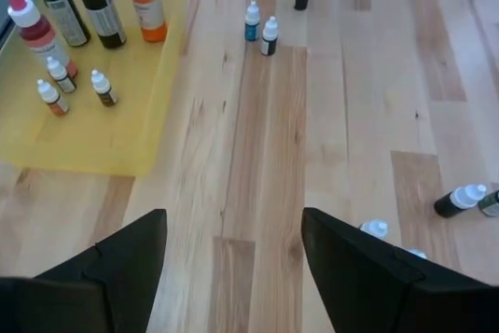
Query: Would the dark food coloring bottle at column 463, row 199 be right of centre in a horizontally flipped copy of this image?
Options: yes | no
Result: no
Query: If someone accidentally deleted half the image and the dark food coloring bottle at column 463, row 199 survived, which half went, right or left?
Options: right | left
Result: left
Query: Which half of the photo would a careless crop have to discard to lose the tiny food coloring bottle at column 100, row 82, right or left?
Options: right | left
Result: left
